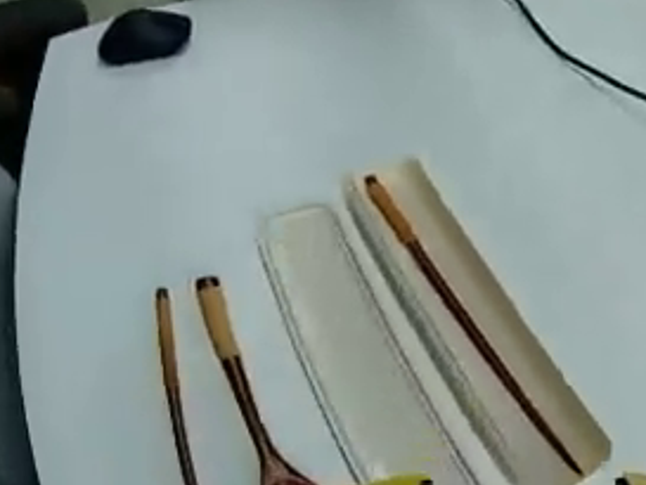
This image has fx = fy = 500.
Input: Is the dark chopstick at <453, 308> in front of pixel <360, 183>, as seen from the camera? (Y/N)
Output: Y
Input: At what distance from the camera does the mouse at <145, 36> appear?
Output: 445 mm
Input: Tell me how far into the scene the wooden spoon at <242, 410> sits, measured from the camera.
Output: 255 mm
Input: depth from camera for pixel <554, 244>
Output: 328 mm
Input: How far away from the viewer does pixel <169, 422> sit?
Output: 253 mm
